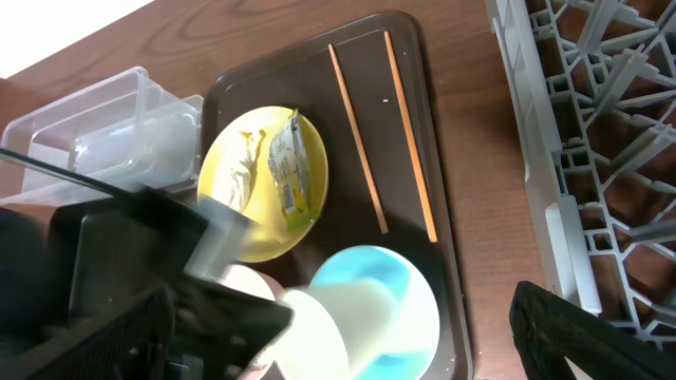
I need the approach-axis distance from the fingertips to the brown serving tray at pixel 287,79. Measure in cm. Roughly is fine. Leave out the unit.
38
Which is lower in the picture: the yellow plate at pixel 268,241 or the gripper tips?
The gripper tips.
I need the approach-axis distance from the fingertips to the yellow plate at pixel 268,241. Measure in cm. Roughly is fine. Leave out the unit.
26
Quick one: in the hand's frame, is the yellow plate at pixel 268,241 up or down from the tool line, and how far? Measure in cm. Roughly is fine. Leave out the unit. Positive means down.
15
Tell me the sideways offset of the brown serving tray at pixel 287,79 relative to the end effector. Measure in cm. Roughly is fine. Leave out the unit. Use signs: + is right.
-6
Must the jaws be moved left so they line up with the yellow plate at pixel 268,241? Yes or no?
Yes.
